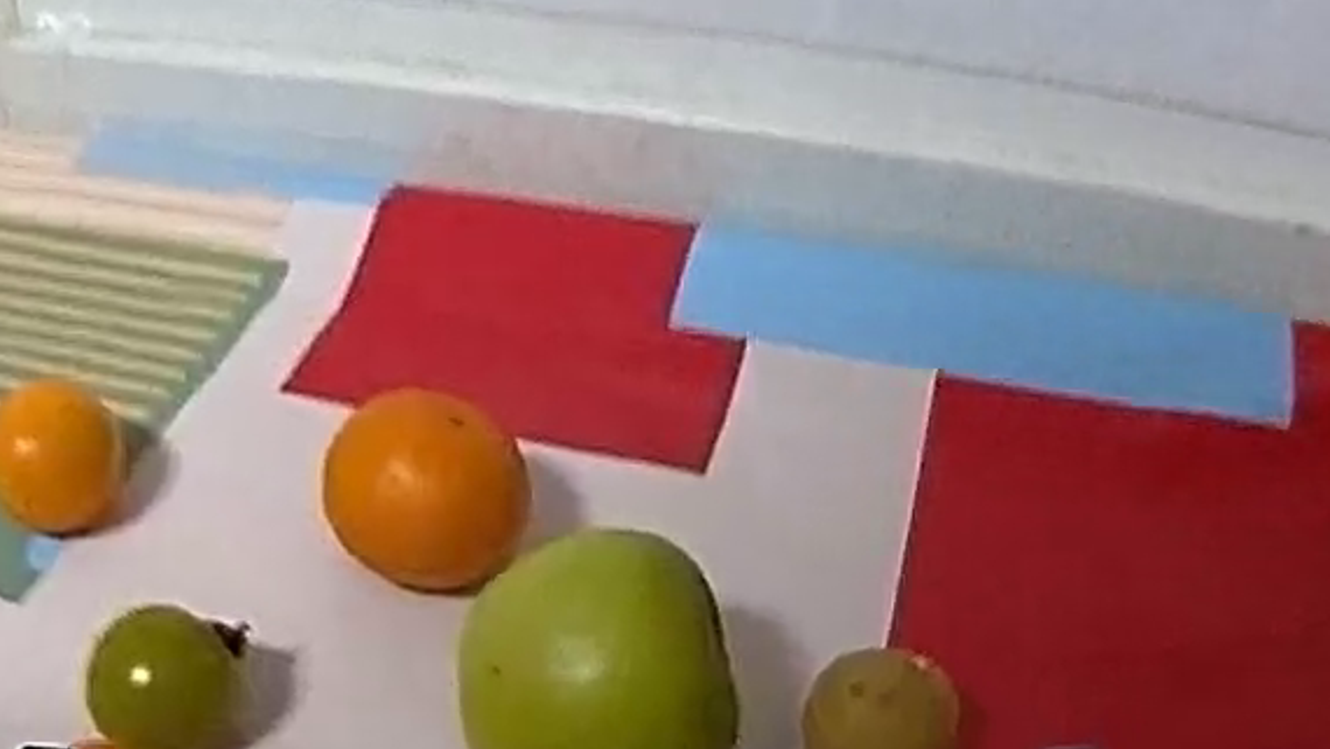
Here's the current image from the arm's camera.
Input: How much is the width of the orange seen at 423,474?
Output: 4.0 cm
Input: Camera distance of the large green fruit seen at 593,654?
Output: 22.0 cm
